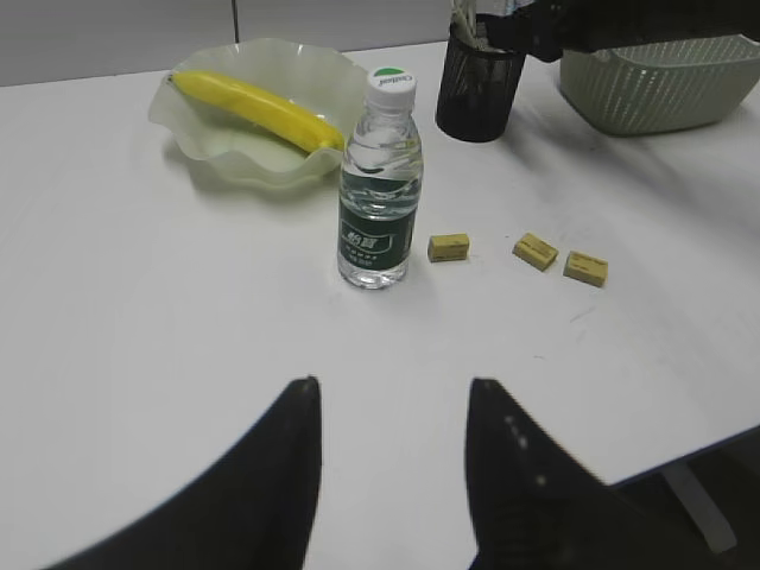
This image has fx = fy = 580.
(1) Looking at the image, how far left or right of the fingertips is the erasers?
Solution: right 12.6cm
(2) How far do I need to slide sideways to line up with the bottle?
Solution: left 0.4cm
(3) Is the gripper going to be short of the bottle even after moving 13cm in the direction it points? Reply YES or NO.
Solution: YES
